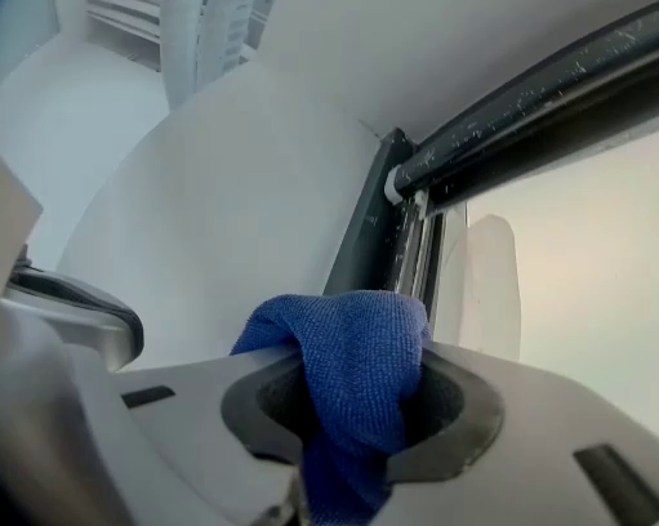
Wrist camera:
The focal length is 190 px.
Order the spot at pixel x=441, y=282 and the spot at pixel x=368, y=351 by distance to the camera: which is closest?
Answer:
spot at pixel x=368, y=351
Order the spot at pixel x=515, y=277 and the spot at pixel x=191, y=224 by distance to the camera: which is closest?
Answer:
spot at pixel x=515, y=277
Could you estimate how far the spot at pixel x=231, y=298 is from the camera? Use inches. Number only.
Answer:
6.6
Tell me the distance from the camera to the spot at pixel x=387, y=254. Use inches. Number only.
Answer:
7.1
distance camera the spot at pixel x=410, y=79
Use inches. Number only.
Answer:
6.6
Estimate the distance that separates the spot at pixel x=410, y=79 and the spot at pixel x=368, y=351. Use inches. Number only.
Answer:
11.7
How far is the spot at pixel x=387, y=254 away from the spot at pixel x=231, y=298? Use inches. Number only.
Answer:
5.8
